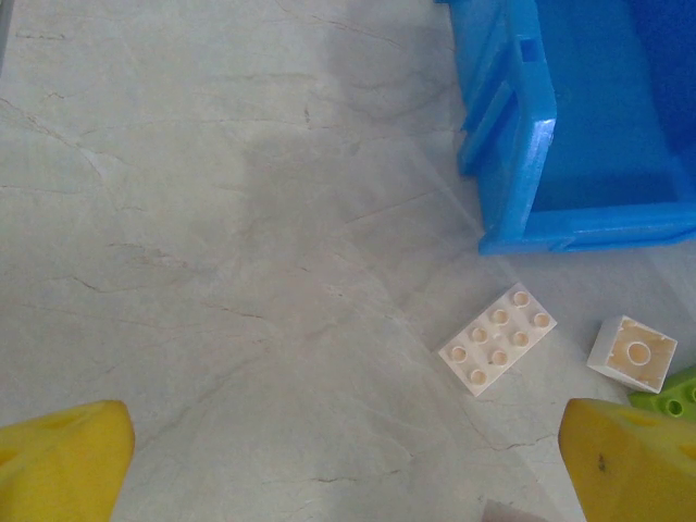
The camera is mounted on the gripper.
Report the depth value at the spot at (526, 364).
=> Depth: 25.3 centimeters.
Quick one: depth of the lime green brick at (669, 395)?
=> Estimated at 23.0 centimeters.
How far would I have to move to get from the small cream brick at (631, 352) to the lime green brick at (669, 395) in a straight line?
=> I get 2.9 centimeters.
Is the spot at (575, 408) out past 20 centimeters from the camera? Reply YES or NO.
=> NO
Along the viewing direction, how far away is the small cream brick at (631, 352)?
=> Approximately 23.3 centimeters.
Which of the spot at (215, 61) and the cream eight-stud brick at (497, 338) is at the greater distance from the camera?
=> I think the spot at (215, 61).
